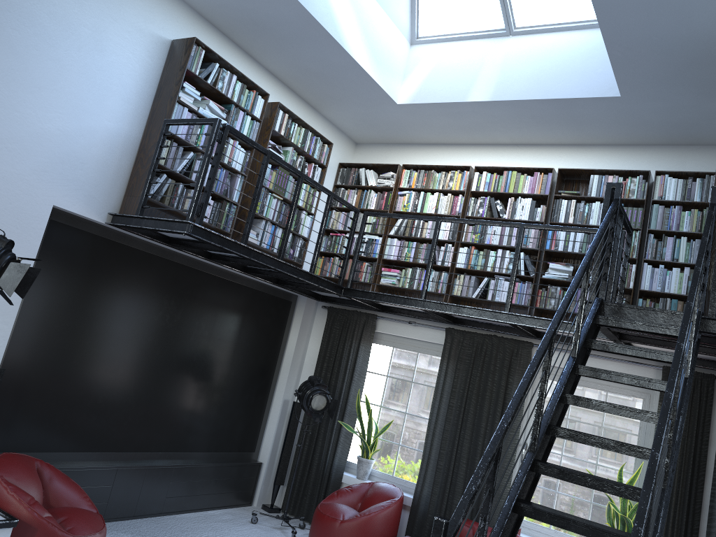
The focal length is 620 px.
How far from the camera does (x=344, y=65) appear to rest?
5.99 m

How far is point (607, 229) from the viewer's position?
3.96 metres

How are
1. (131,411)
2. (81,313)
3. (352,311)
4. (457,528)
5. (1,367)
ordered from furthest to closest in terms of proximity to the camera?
1. (352,311)
2. (131,411)
3. (81,313)
4. (1,367)
5. (457,528)

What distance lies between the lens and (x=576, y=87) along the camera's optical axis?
5.62 meters

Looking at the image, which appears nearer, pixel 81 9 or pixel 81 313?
pixel 81 9

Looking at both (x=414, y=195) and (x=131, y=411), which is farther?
(x=414, y=195)

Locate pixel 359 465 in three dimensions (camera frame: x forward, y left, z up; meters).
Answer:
(6.70, -0.01, -2.40)

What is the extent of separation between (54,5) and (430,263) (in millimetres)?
3783

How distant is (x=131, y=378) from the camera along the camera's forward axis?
18.1 ft

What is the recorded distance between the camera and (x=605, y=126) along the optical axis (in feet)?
19.7

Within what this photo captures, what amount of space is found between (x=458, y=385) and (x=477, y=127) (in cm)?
274

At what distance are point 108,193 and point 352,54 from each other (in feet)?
8.26

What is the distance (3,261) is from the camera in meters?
3.58

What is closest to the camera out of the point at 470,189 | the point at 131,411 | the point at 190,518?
the point at 131,411

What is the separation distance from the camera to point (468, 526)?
18.6 feet

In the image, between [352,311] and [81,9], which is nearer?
[81,9]

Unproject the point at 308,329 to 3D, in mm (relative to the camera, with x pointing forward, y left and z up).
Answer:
(7509, 606, -1043)

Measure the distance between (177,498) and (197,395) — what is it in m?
0.99

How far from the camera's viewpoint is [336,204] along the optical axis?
24.9ft

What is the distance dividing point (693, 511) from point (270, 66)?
18.3ft

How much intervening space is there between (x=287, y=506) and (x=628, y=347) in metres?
4.13

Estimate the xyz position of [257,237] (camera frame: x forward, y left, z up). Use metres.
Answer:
(6.22, 1.01, 0.06)

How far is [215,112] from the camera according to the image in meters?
5.59
